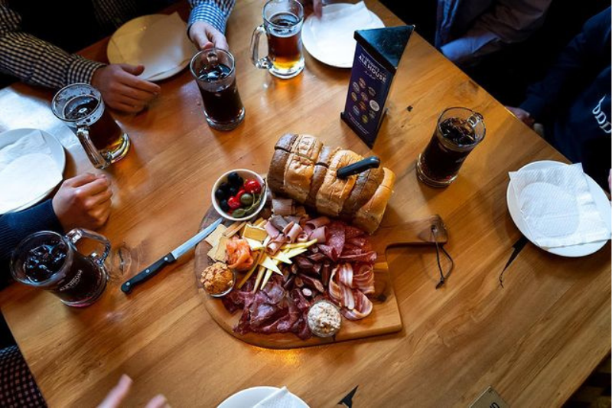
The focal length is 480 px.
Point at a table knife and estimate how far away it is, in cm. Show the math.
Position in the image: (169, 258)
Endpoints: (122, 290), (222, 220)
Apparent size = sqrt((222 - 122)**2 + (290 - 220)**2) = 122 px
Actual size ~ 22.7 cm
Depth = focal length * actual size / apparent size = 480 * 22.7 / 122 = 89.3 cm
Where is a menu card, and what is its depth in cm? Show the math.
Position in the image: (372, 77)
Endpoints: (357, 134), (389, 27)
Apparent size = sqrt((389 - 357)**2 + (134 - 27)**2) = 112 px
Actual size ~ 20.7 cm
Depth = focal length * actual size / apparent size = 480 * 20.7 / 112 = 88.7 cm
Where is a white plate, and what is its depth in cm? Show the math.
Position in the image: (254, 397)
Endpoints: (219, 404), (305, 403)
Apparent size = sqrt((305 - 219)**2 + (404 - 403)**2) = 86 px
Actual size ~ 14.0 cm
Depth = focal length * actual size / apparent size = 480 * 14.0 / 86 = 78.1 cm
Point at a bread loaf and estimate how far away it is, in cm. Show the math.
Position in the image: (323, 183)
Endpoints: (272, 155), (385, 207)
Apparent size = sqrt((385 - 272)**2 + (207 - 155)**2) = 124 px
Actual size ~ 22.8 cm
Depth = focal length * actual size / apparent size = 480 * 22.8 / 124 = 88.3 cm
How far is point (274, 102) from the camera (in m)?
1.063
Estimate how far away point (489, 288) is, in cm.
88.2
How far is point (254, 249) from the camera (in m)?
0.884
